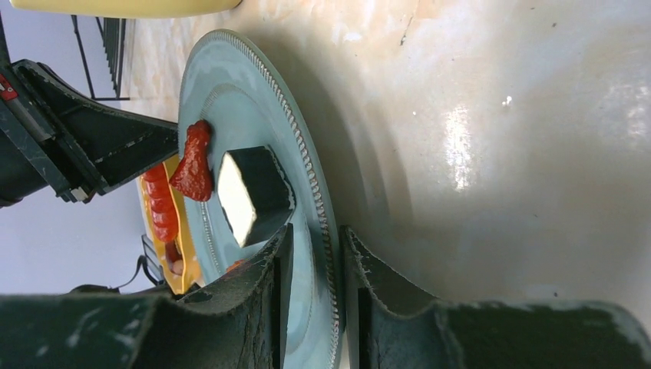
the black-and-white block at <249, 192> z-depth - 15.8 cm
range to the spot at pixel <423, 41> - 10.3 cm
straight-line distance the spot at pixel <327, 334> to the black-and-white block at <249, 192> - 7.3 cm
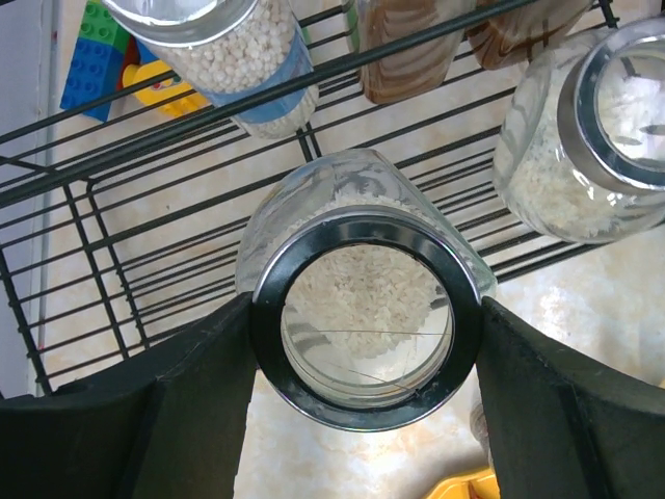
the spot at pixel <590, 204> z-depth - 19.2 cm
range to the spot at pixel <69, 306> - 45.2 cm
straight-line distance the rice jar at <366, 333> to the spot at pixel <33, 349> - 27.4 cm
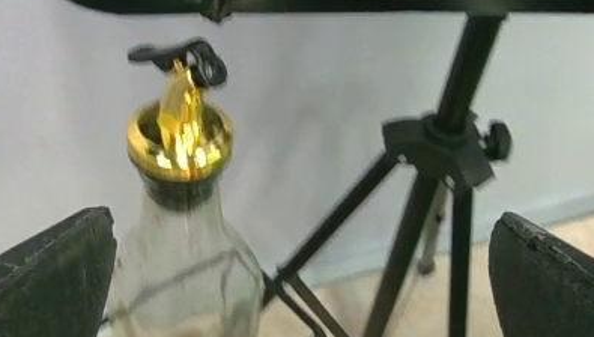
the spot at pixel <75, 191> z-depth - 50.6 cm
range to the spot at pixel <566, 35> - 59.3 cm
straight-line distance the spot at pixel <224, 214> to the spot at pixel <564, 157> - 39.8 cm
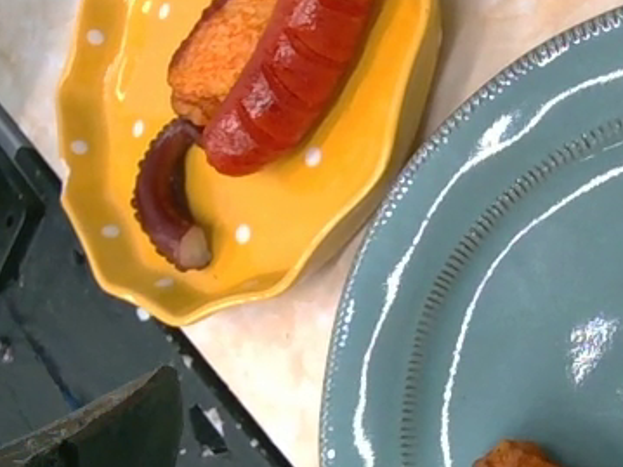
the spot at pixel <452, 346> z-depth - 21.3 cm
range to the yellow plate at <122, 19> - 35.3 cm
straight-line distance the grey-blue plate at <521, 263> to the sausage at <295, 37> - 10.2 cm
